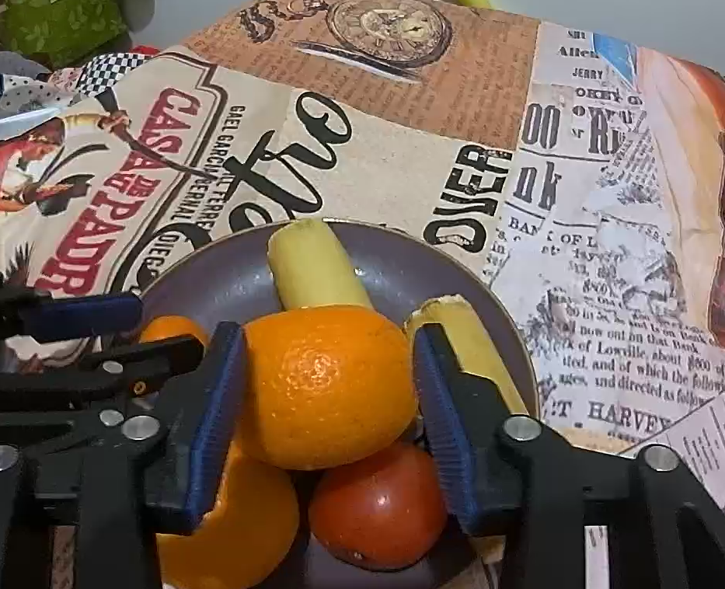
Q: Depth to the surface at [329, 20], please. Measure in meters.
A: Roughly 0.426 m.
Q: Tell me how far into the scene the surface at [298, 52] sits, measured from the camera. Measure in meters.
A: 0.405 m.
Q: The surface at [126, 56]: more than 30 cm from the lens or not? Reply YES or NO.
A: YES
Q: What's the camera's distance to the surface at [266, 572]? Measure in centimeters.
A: I'd estimate 14.2 cm.
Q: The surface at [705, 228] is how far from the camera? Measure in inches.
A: Maybe 10.7 in.
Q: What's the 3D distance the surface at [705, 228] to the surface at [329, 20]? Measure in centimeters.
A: The distance is about 39.2 cm.
